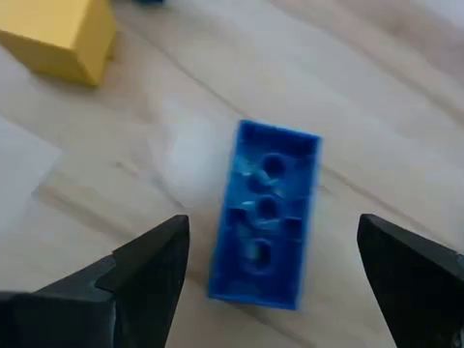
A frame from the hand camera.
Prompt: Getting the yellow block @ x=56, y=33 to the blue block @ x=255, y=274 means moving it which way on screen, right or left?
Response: right

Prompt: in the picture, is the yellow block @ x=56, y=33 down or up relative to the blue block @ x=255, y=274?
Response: up

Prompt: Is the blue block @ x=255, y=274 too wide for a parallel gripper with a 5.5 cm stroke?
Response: no

